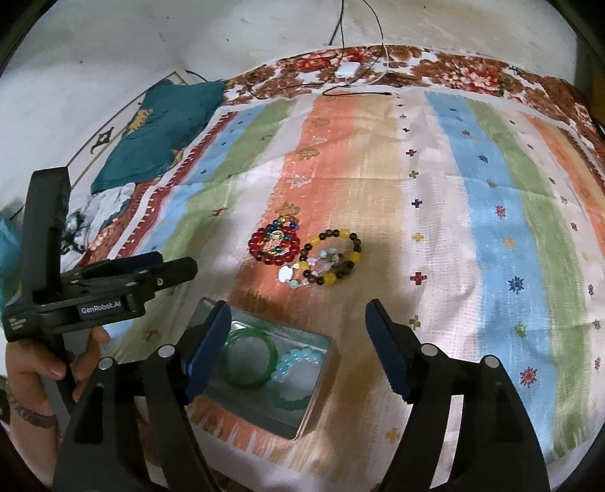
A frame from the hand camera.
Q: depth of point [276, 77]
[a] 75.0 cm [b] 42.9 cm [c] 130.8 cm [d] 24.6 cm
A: [a] 75.0 cm
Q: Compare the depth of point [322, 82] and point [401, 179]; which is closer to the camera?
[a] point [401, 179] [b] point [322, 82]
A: [a] point [401, 179]
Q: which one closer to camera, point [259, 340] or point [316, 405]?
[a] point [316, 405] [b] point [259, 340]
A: [a] point [316, 405]
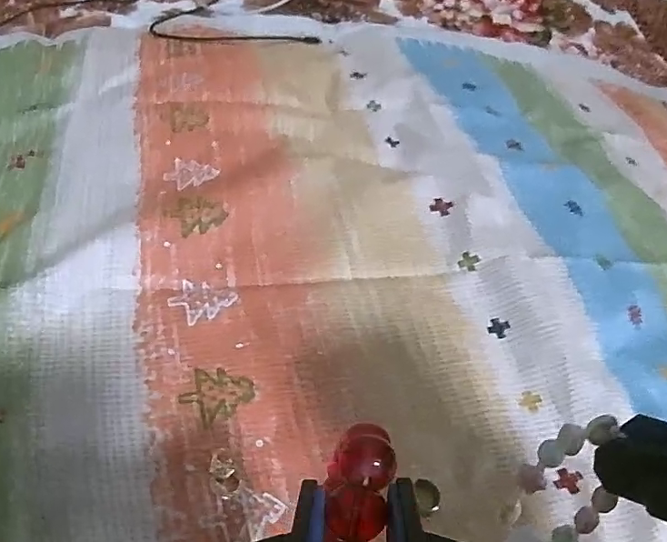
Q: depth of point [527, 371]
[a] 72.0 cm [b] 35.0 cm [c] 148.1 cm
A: [b] 35.0 cm
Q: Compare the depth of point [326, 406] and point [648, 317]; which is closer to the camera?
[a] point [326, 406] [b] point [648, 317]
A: [a] point [326, 406]
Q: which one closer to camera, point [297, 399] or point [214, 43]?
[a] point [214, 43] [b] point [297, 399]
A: [b] point [297, 399]
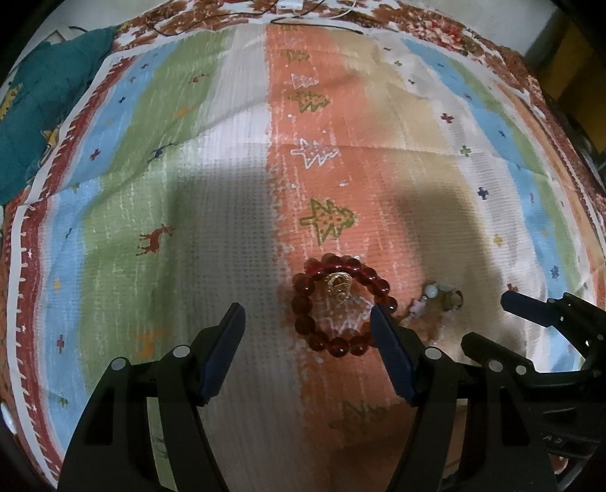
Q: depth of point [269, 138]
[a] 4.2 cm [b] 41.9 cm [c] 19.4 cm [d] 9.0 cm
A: [c] 19.4 cm
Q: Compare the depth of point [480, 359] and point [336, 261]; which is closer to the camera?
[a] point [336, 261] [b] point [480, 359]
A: [b] point [480, 359]
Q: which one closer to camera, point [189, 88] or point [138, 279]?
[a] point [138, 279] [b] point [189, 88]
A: [a] point [138, 279]
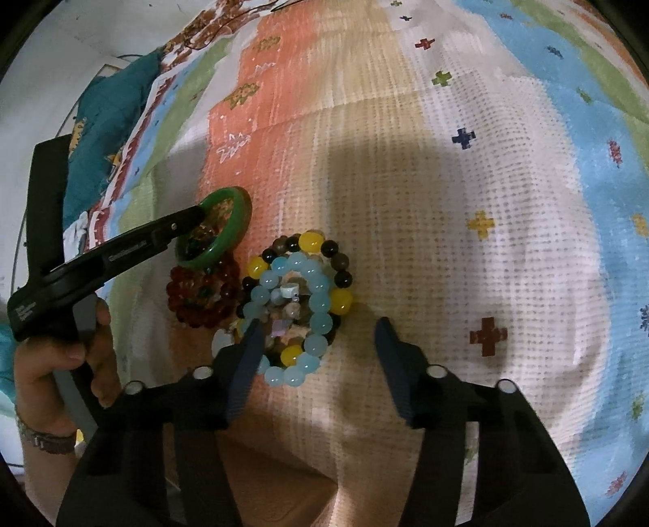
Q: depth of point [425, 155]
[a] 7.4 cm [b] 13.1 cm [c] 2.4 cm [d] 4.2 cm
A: [b] 13.1 cm
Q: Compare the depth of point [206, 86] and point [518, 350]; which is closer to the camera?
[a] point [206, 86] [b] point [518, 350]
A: [b] point [518, 350]
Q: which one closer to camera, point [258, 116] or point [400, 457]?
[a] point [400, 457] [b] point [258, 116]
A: [a] point [400, 457]
